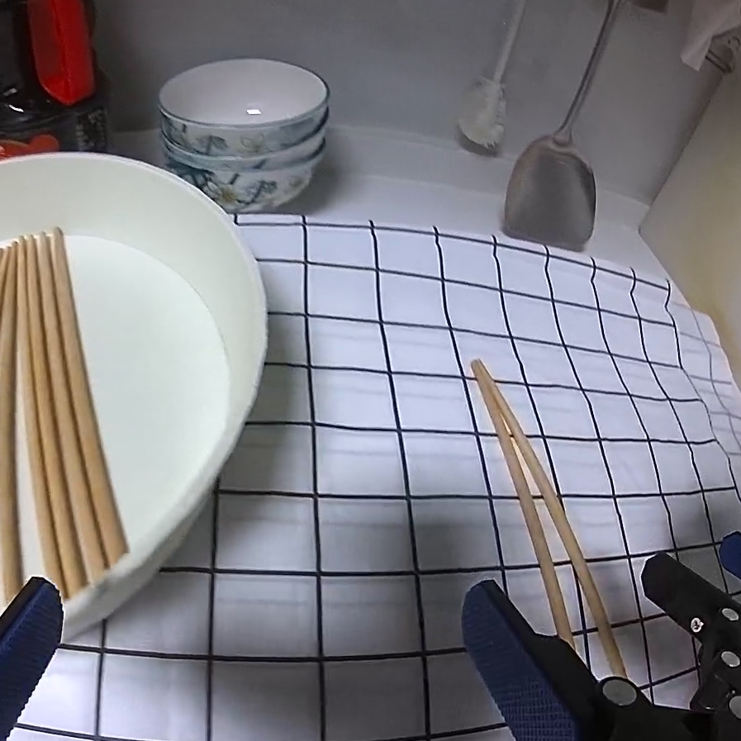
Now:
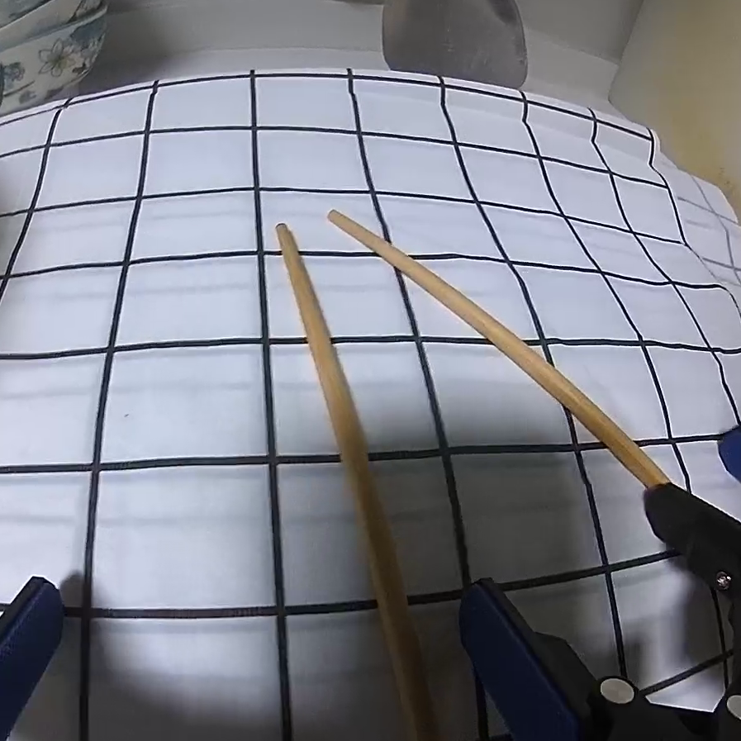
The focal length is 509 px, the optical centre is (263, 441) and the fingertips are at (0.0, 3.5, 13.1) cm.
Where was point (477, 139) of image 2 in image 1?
[564, 296]
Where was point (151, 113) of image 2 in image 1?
[377, 254]
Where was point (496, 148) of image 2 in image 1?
[575, 303]
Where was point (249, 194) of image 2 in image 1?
[446, 332]
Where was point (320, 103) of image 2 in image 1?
[479, 264]
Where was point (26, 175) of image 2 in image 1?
[293, 284]
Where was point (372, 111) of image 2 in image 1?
[507, 273]
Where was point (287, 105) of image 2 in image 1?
[460, 264]
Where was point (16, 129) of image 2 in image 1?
[267, 235]
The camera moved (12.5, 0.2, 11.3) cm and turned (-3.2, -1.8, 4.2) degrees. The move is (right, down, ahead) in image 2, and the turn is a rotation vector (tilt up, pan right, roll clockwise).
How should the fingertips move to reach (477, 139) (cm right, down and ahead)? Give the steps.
In image 1: (564, 296)
Lens distortion: too large to triangulate
Estimated depth ~ 19.7 cm
Right of the camera ~ 10.3 cm
Down from the camera ~ -14.5 cm
From the fingertips = (right, down, depth) - fingertips = (10.3, -14.5, 19.7) - (0.0, 3.5, 13.1) = (10.3, -18.0, 6.6) cm
Between the fingers? no
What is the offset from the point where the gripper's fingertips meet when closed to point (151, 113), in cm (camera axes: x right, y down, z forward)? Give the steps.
In image 1: (377, 254)
Lens distortion: too large to triangulate
Estimated depth ~ 19.3 cm
Right of the camera ~ -5.1 cm
Down from the camera ~ -15.0 cm
From the fingertips = (right, down, depth) - fingertips = (-5.1, -15.0, 19.3) - (0.0, 3.5, 13.1) = (-5.1, -18.5, 6.2) cm
Between the fingers? no
